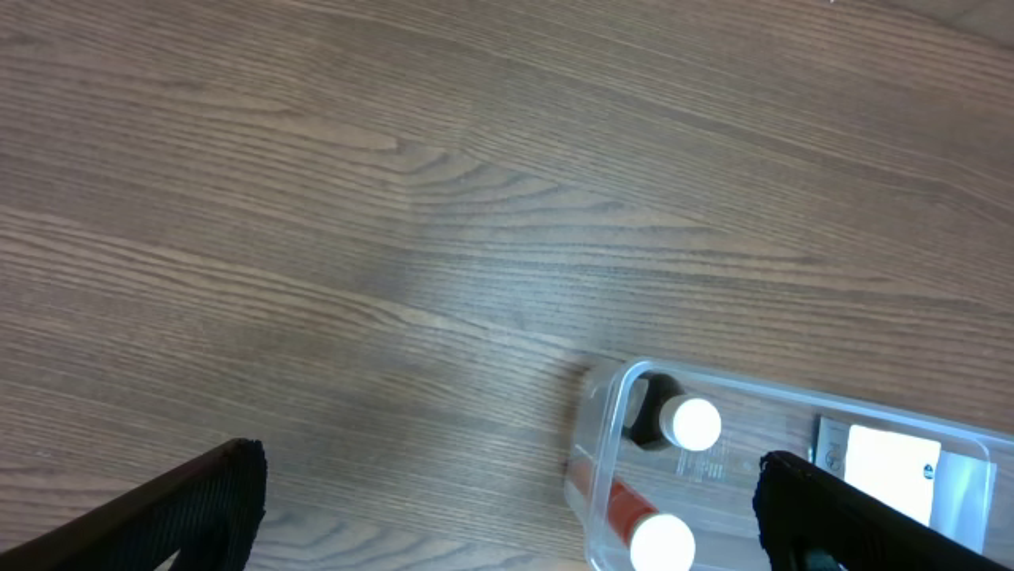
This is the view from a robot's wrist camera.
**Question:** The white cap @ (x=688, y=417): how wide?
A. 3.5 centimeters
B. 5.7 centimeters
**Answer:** A

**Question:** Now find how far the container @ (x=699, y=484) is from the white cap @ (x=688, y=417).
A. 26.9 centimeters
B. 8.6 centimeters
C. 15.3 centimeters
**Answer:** C

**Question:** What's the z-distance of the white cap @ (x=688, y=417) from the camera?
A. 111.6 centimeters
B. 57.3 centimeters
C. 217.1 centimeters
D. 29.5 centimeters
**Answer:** D

